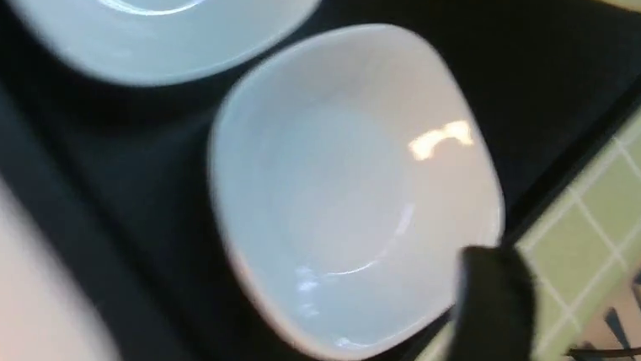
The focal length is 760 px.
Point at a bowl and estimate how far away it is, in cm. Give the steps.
Pixel: (355, 186)
Edge pixels: (284, 50), (419, 329)
Apparent size = √((419 - 284)² + (329 - 50)²) = 310 px
True size ≈ 12.6 cm
Distance from the camera = focal length × true size / apparent size = 760 × 12.6 / 310 = 30.9 cm
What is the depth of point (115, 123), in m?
0.291
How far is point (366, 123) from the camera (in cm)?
33.8
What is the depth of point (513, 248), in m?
0.372
